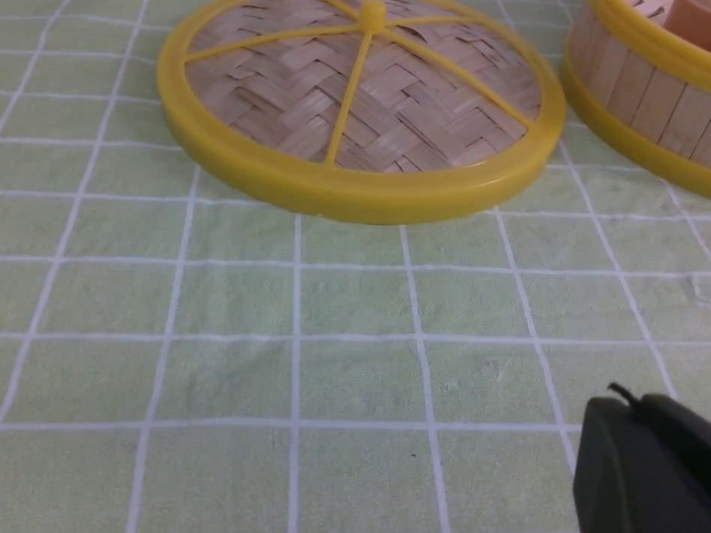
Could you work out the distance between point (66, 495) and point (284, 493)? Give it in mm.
67 mm
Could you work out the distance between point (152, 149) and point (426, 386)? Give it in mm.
181 mm
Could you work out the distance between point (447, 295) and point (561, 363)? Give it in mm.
54 mm
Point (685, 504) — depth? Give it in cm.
8.5 cm
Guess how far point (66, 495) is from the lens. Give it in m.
0.211 m
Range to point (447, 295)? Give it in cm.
28.7 cm
